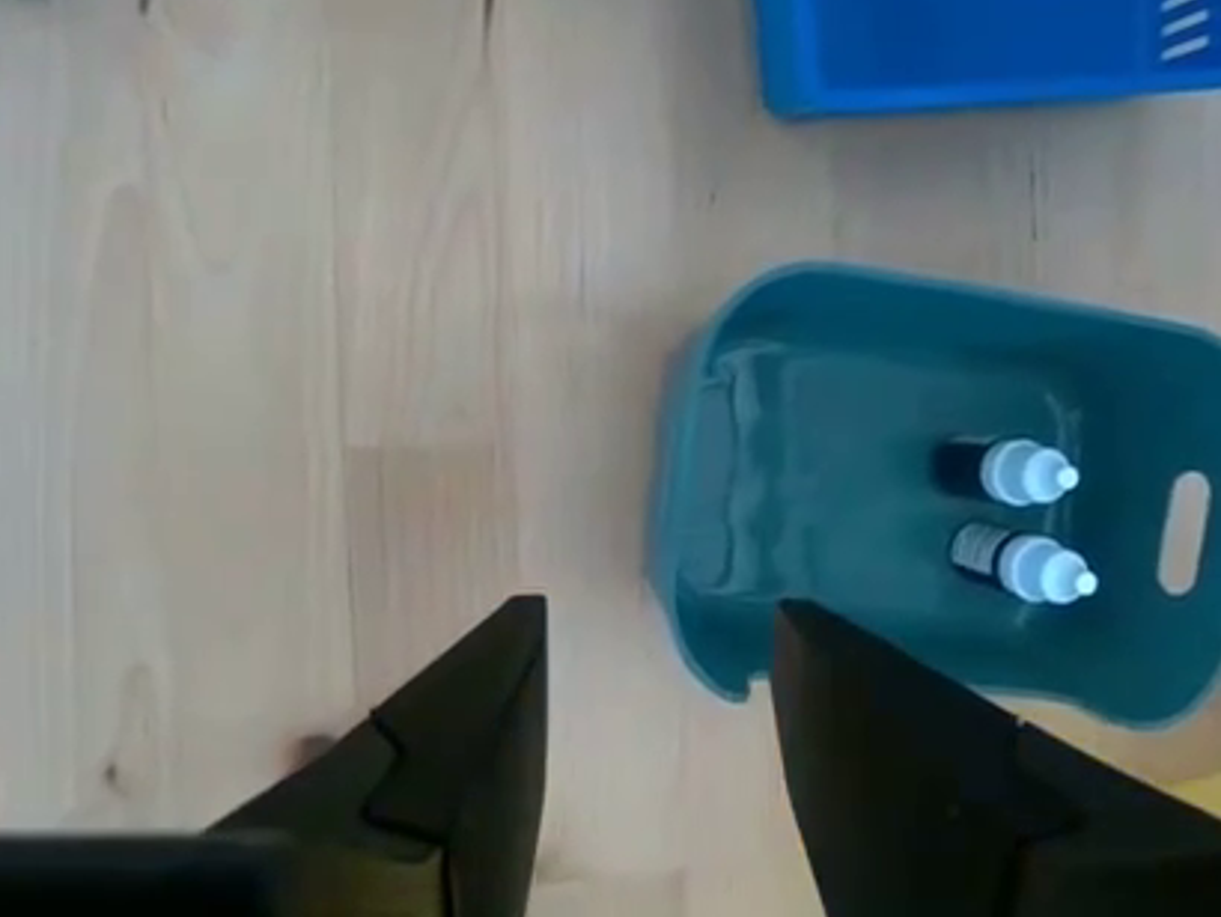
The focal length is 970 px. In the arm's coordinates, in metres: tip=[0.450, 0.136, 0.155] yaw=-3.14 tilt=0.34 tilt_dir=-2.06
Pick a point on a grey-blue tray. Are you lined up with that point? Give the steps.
Grey-blue tray: pixel (826, 457)
Where the gripper would land: (520, 507)
Gap right in the picture ≈ 0.090 m
Gap up in the picture ≈ 0.014 m
Picture right, in the arm's axes = (cos(yaw), sin(yaw)) = (cos(-3.14), sin(-3.14)) = (-1.000, -0.002)
Picture up, in the arm's axes = (-sin(yaw), cos(yaw)) = (0.002, -1.000)
Move = gap right * picture right + gap up * picture up = 0.090 * (-1.000, -0.002) + 0.014 * (0.002, -1.000) = (-0.090, -0.014) m
Goal = tip + move = (0.450, 0.136) + (-0.090, -0.014) = (0.360, 0.122) m
Distance to move = sqrt((-0.090)^2 + (-0.014)^2) = 0.091 m
Lined up (within 0.02 m)? 0.091 >= 0.02, so no
